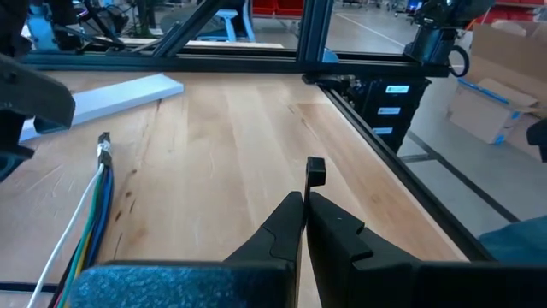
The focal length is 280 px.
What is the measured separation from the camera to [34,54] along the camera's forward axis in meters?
0.357

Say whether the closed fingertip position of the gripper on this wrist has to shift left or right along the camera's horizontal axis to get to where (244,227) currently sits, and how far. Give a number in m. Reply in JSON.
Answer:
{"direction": "left", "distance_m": 0.031}

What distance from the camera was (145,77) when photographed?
1.183 feet

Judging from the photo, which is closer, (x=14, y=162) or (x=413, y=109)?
(x=14, y=162)

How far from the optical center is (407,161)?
6.014 ft

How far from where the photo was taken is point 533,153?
2038 mm

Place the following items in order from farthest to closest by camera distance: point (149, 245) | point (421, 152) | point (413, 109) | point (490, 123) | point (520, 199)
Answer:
point (490, 123)
point (421, 152)
point (520, 199)
point (413, 109)
point (149, 245)

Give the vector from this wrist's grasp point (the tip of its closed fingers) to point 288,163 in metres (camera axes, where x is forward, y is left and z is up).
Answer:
(0.145, -0.002, 0.012)

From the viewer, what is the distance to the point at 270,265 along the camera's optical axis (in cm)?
3.4

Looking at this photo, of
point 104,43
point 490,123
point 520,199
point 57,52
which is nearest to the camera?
point 57,52

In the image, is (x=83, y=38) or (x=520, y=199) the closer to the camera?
(x=83, y=38)

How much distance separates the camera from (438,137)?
7.114 ft

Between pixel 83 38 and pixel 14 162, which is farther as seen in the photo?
pixel 83 38

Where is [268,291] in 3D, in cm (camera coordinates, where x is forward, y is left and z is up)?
(3.5, 0.1, -1.7)

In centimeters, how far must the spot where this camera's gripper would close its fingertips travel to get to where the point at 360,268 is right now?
5.6

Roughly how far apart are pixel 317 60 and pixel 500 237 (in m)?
0.408

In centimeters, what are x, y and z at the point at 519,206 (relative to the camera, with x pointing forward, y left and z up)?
(156.3, -139.2, -28.7)

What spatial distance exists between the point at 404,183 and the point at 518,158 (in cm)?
242.9

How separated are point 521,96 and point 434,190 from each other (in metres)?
1.109

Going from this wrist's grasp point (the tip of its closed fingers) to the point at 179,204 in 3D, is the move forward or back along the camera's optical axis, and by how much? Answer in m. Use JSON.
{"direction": "forward", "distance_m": 0.091}

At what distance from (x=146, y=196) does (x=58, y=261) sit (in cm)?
6.3

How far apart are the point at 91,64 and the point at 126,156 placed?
8.86 inches

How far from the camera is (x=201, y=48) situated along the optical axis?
0.444m

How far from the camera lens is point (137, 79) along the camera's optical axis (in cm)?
37.2

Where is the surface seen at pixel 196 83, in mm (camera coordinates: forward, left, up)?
(383, 110, 101)

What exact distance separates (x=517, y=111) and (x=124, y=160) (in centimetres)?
257.8

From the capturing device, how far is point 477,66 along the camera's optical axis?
7.559 ft
